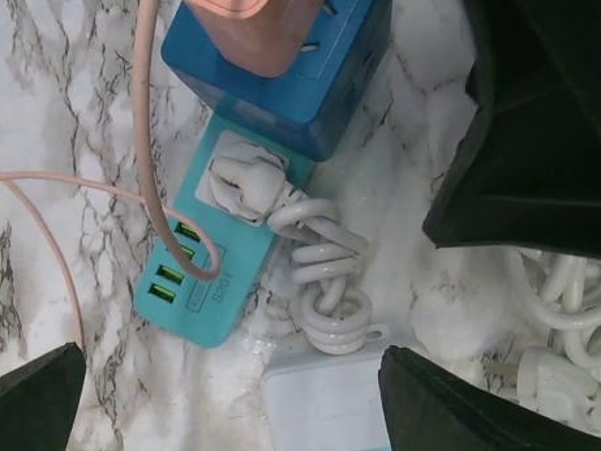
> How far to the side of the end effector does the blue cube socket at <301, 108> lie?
About 2.1 cm to the right, I think.
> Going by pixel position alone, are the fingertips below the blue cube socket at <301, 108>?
Yes.
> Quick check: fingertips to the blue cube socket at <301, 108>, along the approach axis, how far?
That'd be 6.7 cm.
